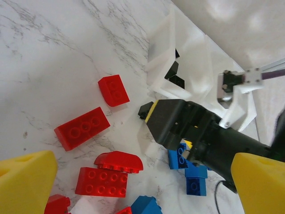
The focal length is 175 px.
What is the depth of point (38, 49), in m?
0.236
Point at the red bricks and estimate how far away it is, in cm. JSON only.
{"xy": [82, 128], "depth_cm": 22.3}
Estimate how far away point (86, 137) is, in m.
0.225
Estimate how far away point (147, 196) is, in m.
0.280
